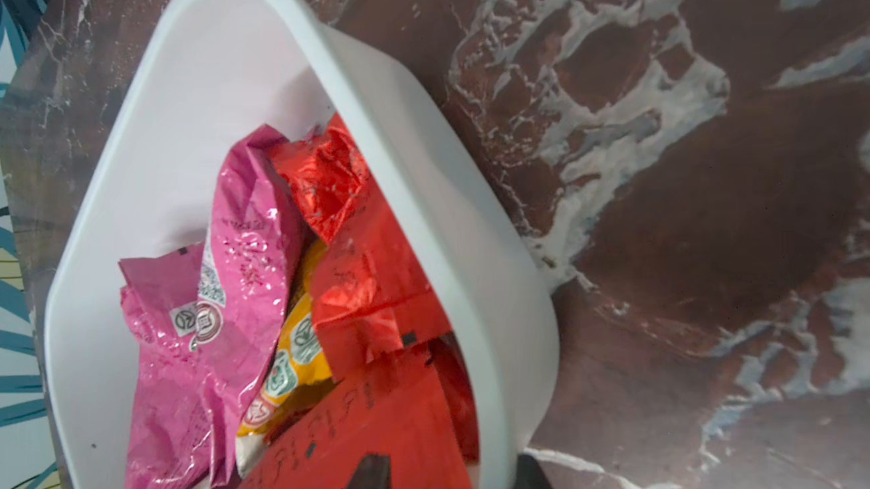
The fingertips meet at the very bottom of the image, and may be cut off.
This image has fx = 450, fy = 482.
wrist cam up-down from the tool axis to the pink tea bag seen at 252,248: up 15 millimetres
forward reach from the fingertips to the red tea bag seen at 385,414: 22 millimetres
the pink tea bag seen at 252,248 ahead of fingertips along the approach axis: 64 millimetres
